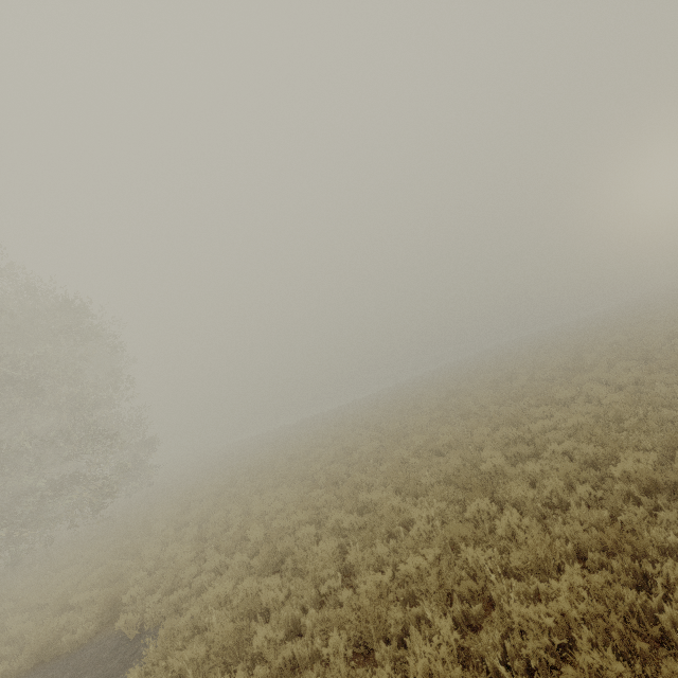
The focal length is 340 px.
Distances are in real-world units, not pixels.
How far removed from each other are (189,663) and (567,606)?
20.3 ft

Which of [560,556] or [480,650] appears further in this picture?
[560,556]

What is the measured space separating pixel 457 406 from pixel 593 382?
21.9 feet

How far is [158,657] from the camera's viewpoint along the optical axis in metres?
6.21

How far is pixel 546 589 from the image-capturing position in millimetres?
4785

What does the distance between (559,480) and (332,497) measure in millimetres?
6595

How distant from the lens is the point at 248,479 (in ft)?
64.7

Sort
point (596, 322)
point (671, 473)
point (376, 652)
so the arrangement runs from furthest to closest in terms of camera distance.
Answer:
point (596, 322), point (671, 473), point (376, 652)

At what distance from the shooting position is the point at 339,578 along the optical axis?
21.8 ft

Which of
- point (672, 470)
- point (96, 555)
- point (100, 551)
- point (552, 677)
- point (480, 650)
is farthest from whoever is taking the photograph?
point (100, 551)

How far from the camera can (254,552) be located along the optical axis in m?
9.72

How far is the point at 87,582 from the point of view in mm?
11211

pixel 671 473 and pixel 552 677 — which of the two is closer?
pixel 552 677

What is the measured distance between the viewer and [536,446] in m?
9.27

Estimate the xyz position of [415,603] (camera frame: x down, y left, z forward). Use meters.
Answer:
(4.44, -1.29, 5.70)

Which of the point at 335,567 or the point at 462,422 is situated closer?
the point at 335,567

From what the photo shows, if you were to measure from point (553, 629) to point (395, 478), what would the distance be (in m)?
6.38

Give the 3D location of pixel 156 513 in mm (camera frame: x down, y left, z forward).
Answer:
(9904, 10385, 19266)

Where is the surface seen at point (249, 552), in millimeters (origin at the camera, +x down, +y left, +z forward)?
(6066, 2544, 9633)

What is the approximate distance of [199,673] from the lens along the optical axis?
18.2 feet

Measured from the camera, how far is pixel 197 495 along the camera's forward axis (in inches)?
775

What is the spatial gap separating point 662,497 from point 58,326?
26.6 metres

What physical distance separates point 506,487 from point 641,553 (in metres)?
3.18
